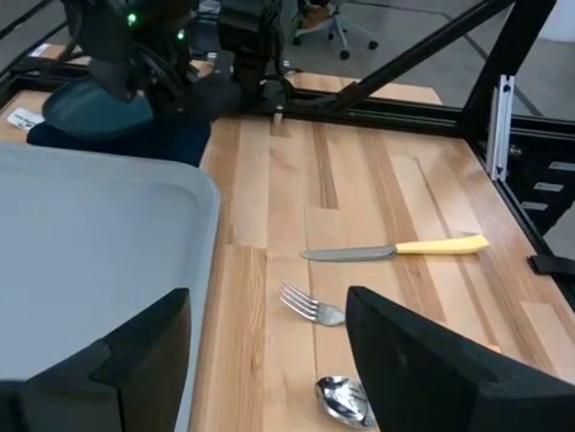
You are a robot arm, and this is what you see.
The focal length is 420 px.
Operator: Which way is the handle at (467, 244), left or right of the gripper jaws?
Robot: Right
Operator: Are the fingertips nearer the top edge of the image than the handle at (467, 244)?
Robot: No
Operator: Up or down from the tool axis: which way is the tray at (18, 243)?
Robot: Down
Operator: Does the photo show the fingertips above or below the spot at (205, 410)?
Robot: Above
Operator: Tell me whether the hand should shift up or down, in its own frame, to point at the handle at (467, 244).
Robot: Down
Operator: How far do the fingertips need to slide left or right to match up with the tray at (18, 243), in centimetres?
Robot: Left 23.5 cm
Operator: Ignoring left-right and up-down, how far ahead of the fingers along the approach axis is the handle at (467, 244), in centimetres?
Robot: 34.1 cm
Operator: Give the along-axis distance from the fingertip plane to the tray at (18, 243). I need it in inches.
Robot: 11.7 in
